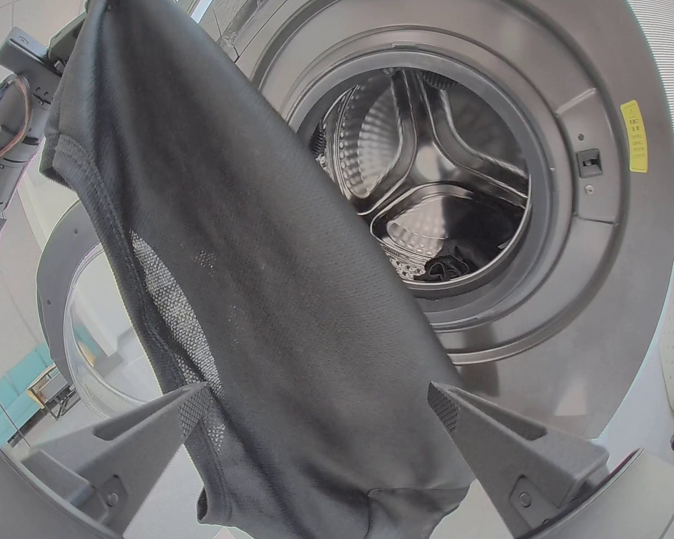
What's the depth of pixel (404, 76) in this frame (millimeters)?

about 368mm

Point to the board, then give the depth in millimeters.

I can't tell, because I don't see any board.

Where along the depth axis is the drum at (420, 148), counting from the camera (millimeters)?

about 428mm

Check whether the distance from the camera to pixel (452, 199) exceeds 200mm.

yes

